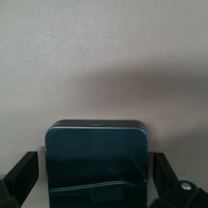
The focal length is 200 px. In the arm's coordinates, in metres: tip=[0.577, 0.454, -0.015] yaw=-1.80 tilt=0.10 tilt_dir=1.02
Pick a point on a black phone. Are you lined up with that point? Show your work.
Black phone: at (95, 159)
Spot straight below the gripper: (97, 157)
Error right in the image ≈ 0.004 m
Error up in the image ≈ 0.011 m
Image right, in the arm's axes = (cos(yaw), sin(yaw)) = (cos(-1.80), sin(-1.80)) = (-0.227, -0.974)
Image up, in the arm's axes = (-sin(yaw), cos(yaw)) = (0.974, -0.227)
Move = error right × image right + error up × image up = 0.004 × (-0.227, -0.974) + 0.011 × (0.974, -0.227) = (0.010, -0.006) m
New position = tip + move = (0.577, 0.454) + (0.010, -0.006) = (0.587, 0.448) m
Distance to move = √(0.010² + (-0.006)²) = 0.012 m
Lined up (within 0.02 m)? 0.012 < 0.02, so yes
